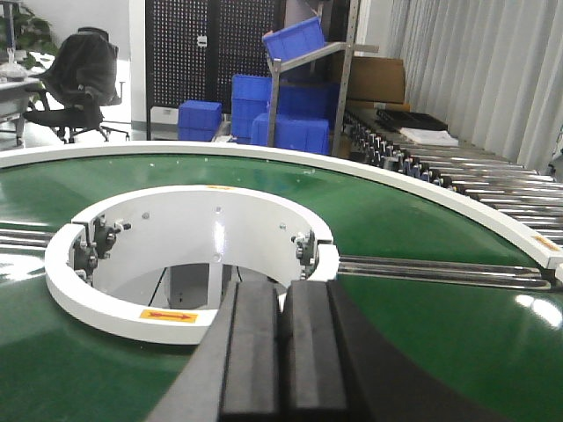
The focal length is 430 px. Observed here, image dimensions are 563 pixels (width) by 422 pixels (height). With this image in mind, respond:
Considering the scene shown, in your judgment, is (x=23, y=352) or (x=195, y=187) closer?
(x=23, y=352)

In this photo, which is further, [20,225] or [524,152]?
[524,152]

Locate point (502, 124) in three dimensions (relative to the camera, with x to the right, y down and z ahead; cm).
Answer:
(127.5, -41.6, 250.7)

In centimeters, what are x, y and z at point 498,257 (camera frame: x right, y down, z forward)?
(52.1, 14.4, 104.5)

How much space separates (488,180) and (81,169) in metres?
1.594

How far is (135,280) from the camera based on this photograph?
114.7 centimetres

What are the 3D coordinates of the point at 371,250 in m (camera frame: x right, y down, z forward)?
(0.216, 0.126, 1.024)

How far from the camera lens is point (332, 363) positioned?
3.49 inches

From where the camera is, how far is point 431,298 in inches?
33.23

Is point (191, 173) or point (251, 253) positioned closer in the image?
point (251, 253)

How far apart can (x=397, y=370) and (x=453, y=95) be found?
3.345 m

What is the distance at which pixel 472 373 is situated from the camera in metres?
0.651

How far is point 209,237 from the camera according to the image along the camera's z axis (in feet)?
4.081

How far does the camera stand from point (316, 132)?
257.2cm

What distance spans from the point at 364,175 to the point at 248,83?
225.6 centimetres

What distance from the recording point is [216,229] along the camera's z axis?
1237 millimetres

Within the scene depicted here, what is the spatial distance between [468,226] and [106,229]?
3.111ft

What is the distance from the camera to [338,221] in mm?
1172

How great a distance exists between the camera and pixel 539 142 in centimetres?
221.3

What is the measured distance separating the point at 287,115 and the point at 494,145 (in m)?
1.247

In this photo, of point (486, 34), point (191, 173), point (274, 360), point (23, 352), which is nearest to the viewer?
point (274, 360)

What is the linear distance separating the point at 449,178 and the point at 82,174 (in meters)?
1.406

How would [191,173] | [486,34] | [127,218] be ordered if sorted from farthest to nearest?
[486,34] > [191,173] > [127,218]
